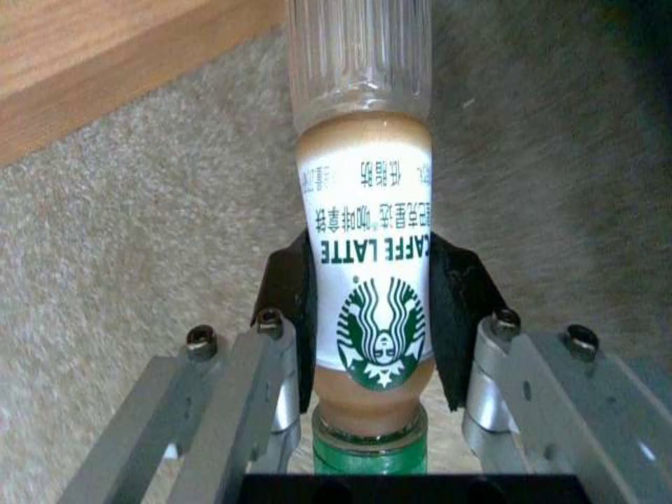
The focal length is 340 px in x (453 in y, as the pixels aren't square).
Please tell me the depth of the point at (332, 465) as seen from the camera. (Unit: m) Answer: approximately 0.111 m
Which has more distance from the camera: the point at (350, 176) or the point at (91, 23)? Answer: the point at (91, 23)
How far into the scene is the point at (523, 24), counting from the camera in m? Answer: approximately 0.296 m
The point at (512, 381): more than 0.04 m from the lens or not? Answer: yes
